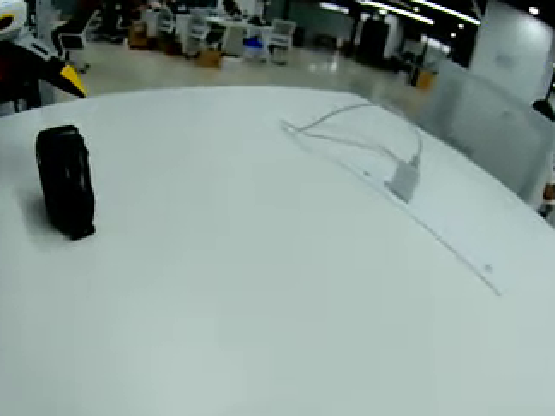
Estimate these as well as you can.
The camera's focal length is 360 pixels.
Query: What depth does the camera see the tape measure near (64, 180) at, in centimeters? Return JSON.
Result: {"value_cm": 28.4}
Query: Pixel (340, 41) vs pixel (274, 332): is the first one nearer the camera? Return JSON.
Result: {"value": false}
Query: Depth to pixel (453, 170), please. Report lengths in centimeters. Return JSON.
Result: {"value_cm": 66.9}
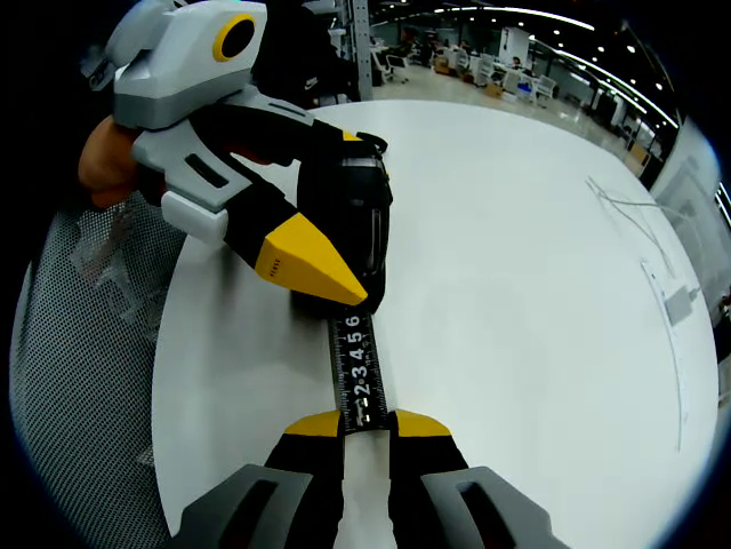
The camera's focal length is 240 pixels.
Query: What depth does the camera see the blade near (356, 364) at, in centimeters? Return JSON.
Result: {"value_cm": 11.6}
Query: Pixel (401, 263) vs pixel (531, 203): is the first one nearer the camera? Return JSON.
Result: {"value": true}
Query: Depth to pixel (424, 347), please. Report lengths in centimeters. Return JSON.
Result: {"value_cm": 14.1}
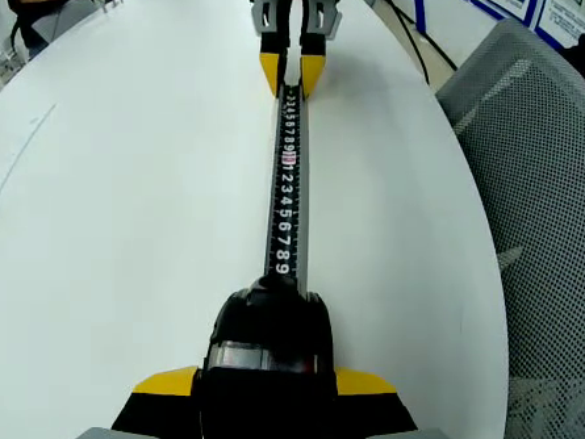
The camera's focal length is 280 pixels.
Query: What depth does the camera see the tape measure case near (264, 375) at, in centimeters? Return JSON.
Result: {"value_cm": 7.4}
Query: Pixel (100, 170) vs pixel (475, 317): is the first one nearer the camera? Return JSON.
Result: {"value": false}
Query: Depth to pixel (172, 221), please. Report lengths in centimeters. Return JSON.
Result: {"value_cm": 19.7}
